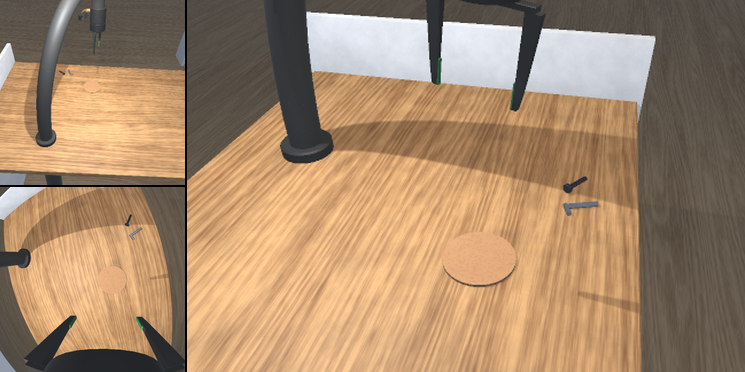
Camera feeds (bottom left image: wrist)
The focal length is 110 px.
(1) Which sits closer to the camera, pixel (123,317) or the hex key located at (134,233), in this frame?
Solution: It looks like the hex key located at (134,233) is nearer.
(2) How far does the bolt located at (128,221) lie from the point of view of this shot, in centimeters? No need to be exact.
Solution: Maybe 33cm.
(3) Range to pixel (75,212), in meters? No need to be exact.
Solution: The camera is 0.38m from pixel (75,212).
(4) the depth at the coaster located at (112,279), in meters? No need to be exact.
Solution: 0.38m.
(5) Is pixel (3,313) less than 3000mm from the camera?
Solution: Yes.
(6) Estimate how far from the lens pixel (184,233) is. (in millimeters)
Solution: Pixel (184,233) sits about 997mm away.
